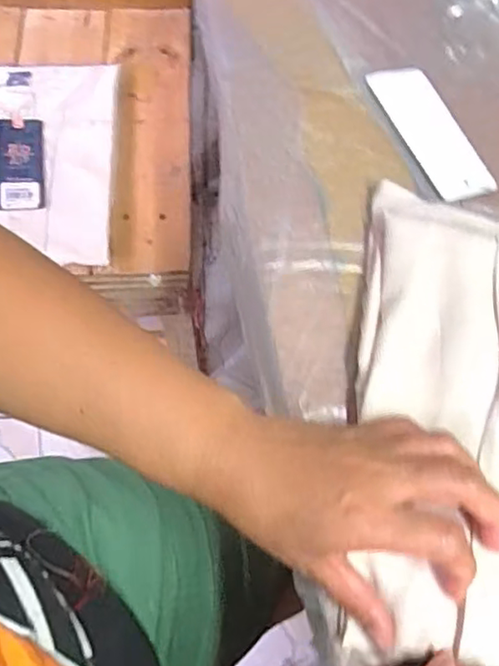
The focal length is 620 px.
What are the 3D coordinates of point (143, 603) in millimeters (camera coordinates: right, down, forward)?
(-70, 178, 408)

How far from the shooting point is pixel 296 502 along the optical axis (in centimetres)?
27.4

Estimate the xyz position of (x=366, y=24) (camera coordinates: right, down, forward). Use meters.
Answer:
(0.094, -0.246, 0.492)

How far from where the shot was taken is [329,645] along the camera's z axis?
296mm

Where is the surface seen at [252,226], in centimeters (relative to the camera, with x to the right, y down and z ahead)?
(0.2, -6.9, 40.4)

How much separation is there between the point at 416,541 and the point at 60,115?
584 millimetres

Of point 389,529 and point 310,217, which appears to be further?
point 310,217

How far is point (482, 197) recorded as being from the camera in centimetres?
41.4

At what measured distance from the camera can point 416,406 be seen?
321 mm

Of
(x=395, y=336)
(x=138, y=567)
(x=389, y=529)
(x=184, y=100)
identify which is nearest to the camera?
(x=389, y=529)

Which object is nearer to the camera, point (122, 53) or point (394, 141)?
point (394, 141)

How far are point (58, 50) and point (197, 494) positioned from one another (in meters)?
0.651

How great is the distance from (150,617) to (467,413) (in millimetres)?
247

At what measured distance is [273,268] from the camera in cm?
38.7

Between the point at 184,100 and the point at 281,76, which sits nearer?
the point at 281,76

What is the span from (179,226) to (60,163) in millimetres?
139

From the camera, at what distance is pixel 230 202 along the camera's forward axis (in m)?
0.417

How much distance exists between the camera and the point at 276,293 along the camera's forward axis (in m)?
0.379

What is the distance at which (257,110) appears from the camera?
43.9cm

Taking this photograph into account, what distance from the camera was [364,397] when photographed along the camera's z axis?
0.331m

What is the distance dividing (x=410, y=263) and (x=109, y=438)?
0.640ft

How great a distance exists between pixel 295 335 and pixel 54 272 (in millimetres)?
141

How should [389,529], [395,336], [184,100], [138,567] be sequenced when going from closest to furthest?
[389,529], [395,336], [138,567], [184,100]
